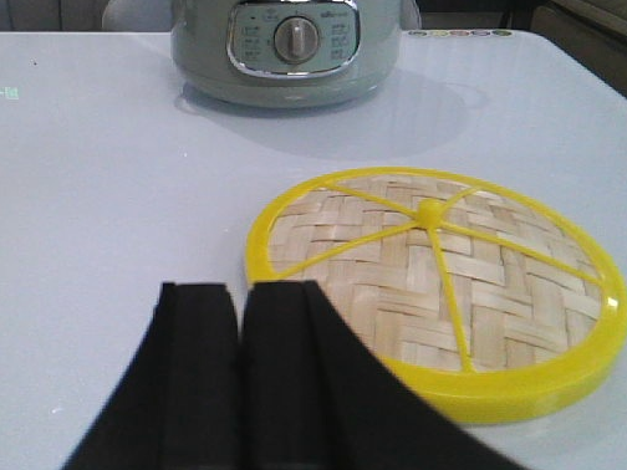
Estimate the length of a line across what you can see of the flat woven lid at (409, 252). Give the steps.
True size ~ 21.7 cm
Opposite edges: (303, 182), (602, 381)
Apparent size = sqrt((602 - 303)**2 + (381 - 182)**2) = 359 px
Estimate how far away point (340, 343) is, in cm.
9.3
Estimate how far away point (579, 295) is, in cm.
33.4
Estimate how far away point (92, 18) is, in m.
1.495
